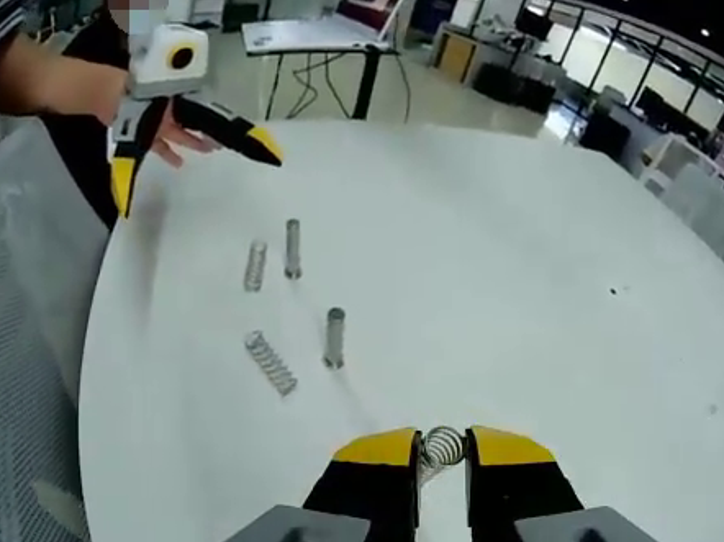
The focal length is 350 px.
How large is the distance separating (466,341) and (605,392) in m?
0.15

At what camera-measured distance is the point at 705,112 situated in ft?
7.91

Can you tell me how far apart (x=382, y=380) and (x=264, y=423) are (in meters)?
0.09

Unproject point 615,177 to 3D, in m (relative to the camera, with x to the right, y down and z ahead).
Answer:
(0.675, -0.268, 0.738)

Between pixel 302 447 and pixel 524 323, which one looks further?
pixel 524 323

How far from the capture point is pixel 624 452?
0.680 ft

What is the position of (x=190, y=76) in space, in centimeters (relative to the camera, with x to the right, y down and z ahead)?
(-17.2, -18.0, 26.3)

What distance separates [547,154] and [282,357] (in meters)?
0.76

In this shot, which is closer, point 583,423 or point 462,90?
point 583,423

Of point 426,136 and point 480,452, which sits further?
point 426,136

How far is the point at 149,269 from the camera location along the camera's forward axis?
0.986 ft

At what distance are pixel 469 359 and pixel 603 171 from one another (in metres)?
0.82

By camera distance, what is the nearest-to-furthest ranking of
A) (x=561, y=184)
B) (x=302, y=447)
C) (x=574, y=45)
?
(x=302, y=447)
(x=561, y=184)
(x=574, y=45)

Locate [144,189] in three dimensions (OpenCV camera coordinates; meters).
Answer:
(-0.300, -0.109, 0.395)

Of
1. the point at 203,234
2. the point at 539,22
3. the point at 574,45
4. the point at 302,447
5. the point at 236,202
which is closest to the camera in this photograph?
the point at 302,447

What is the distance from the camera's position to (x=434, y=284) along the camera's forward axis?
0.34 m

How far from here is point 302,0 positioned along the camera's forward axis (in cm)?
388.7

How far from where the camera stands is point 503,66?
386.6 cm

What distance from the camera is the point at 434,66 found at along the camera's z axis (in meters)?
4.33

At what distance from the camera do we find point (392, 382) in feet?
0.83

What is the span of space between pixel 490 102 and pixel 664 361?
4.46 m

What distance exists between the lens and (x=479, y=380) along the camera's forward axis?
0.26m

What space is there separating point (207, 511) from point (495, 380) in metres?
0.24
